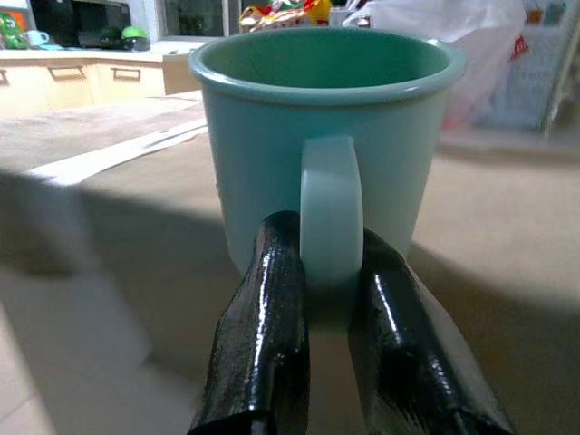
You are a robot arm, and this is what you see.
Based on the image, is the handle more than 2.5 centimetres across? Answer: No.
Judging by the image, which way, down or up, should the mint-green mug go to reach the handle? Answer: Down.
